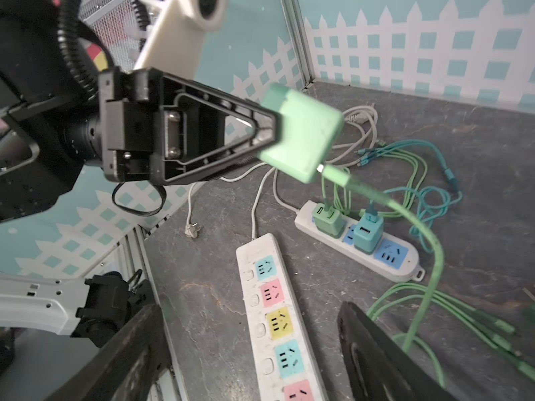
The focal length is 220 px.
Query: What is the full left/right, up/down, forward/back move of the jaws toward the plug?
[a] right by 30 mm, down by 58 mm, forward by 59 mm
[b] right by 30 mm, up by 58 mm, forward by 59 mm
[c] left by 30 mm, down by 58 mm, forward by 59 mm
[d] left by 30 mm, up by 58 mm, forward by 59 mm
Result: b
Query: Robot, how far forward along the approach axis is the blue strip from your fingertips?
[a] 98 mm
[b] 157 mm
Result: b
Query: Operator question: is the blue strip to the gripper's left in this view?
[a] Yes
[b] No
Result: b
